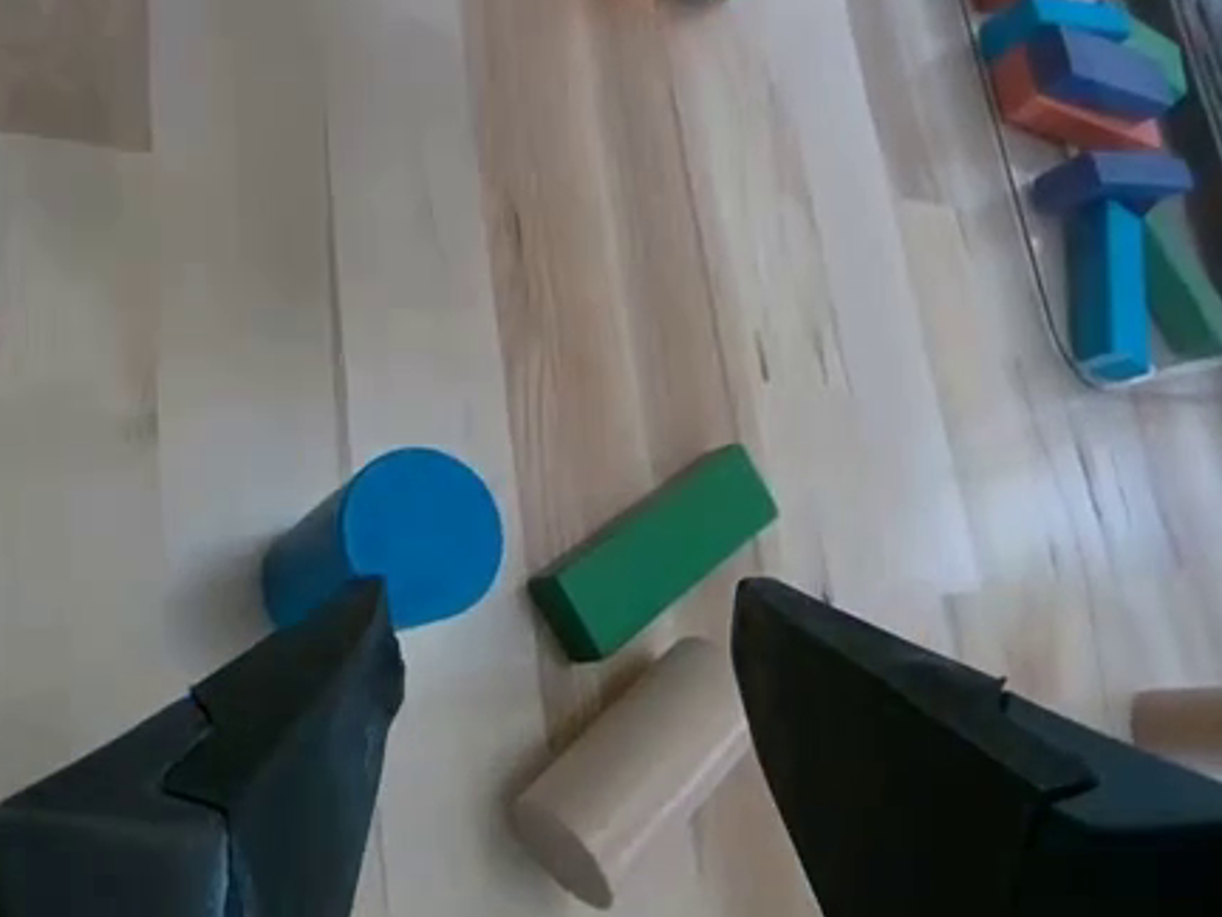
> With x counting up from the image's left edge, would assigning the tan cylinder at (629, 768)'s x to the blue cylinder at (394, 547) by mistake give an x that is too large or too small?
too large
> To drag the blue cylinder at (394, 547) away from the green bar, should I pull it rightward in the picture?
no
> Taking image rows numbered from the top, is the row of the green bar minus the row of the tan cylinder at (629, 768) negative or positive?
negative
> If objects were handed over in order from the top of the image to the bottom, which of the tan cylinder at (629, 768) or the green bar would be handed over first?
the green bar
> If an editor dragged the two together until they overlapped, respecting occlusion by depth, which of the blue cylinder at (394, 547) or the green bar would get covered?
the green bar
